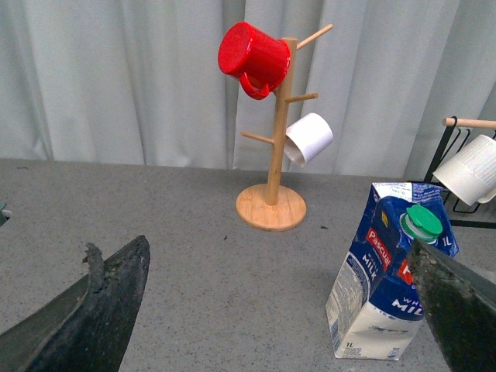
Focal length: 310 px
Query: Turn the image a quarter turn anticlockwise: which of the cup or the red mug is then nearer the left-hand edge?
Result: the red mug
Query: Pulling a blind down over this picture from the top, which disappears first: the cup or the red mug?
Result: the red mug
